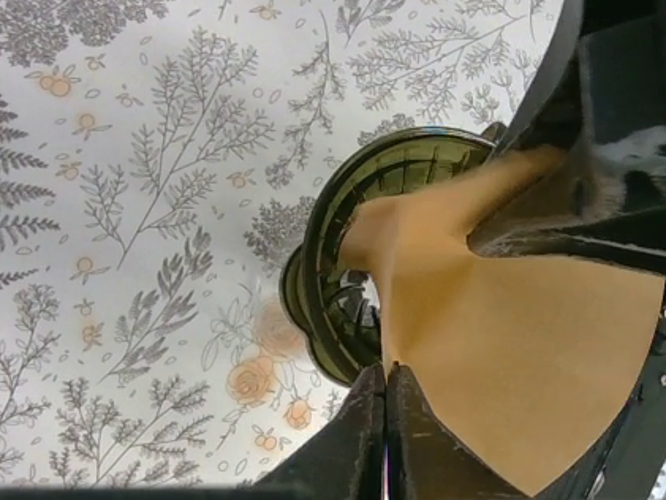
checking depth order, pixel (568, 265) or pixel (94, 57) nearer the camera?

pixel (568, 265)

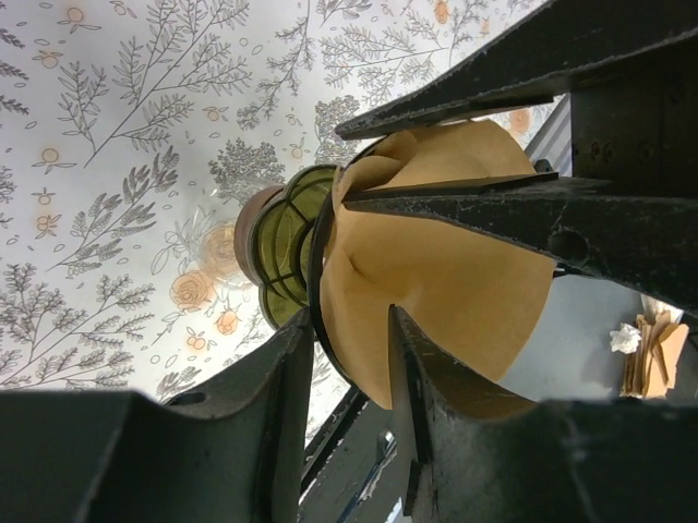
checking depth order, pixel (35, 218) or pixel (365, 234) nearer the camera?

pixel (365, 234)

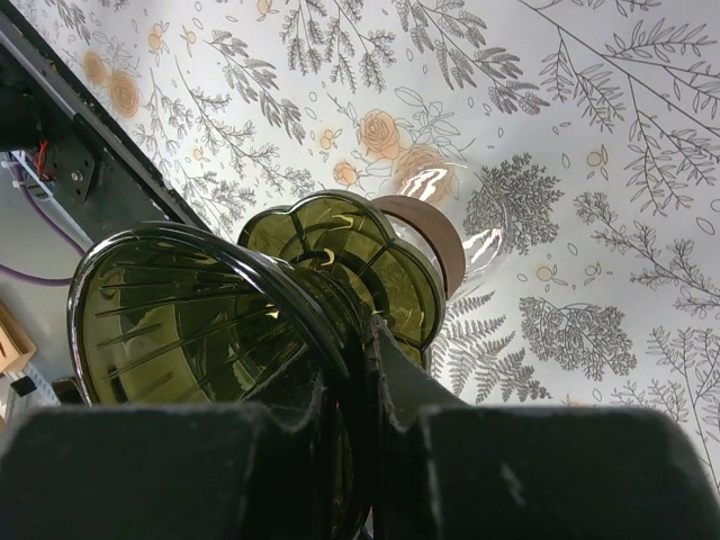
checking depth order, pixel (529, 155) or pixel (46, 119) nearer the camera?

pixel (529, 155)

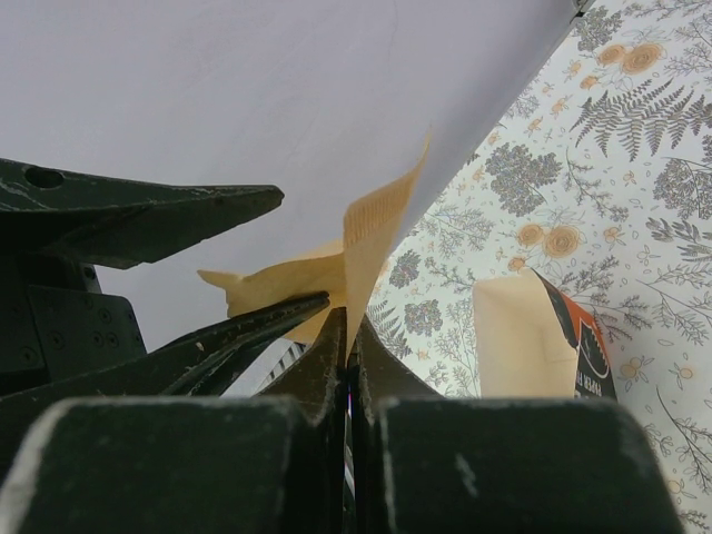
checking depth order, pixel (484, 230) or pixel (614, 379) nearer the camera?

pixel (614, 379)

